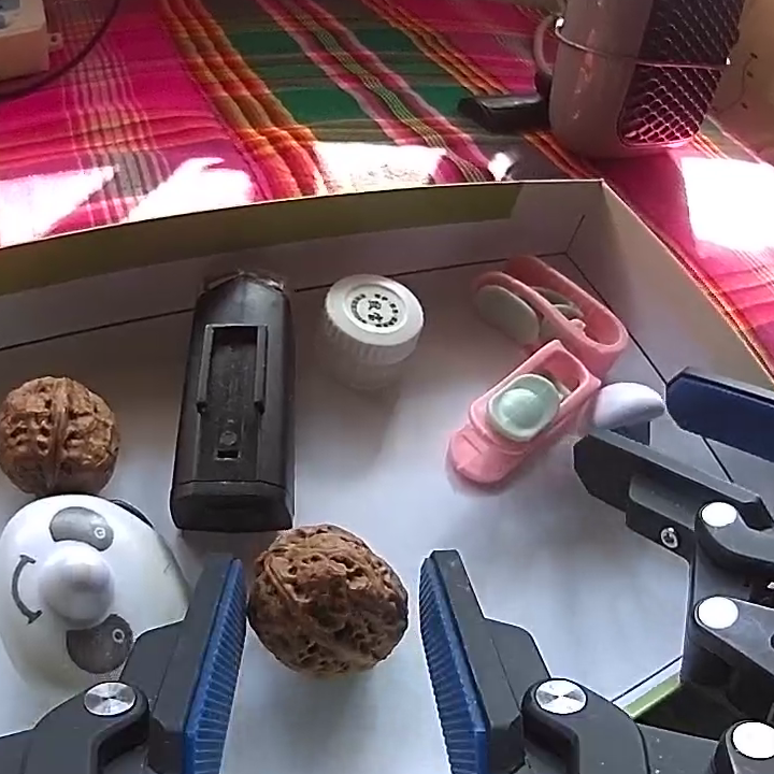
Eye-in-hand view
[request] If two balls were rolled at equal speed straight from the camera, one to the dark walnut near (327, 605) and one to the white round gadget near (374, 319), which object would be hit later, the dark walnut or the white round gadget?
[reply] the white round gadget
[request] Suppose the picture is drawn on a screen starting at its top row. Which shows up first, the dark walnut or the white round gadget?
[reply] the white round gadget
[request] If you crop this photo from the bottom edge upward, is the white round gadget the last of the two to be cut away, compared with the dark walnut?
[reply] yes
